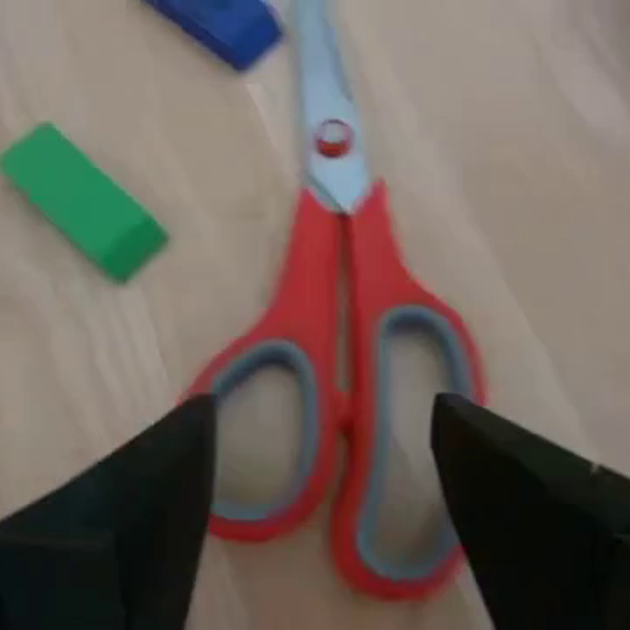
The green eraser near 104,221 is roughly 1.9 cm across.
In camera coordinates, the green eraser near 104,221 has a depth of 14.8 cm.
